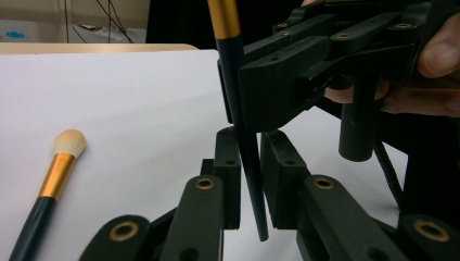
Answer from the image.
Question: Which direction, left or right, would you tug the gold ferrule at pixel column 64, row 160 to get it farther from the middle of the image?
A: left
B: right
Answer: A

Question: If I push the gold ferrule from its right side, will it move toward the centre or away from the centre of the photo?
A: away from the centre
B: toward the centre
Answer: A

